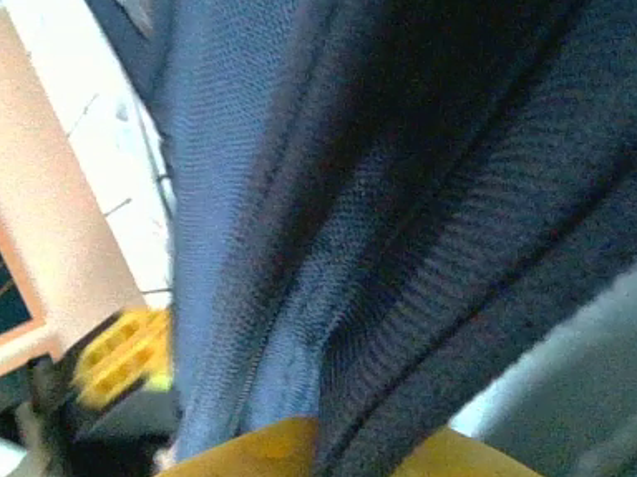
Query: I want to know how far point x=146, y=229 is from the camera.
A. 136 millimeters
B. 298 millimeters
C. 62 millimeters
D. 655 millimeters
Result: D.
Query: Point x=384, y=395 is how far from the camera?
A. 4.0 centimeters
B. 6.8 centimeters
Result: B.
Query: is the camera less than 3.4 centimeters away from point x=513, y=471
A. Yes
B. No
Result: B.
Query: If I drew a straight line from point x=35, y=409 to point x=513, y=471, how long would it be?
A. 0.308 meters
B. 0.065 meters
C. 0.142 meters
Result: A.
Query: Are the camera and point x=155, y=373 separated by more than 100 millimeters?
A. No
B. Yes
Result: B.
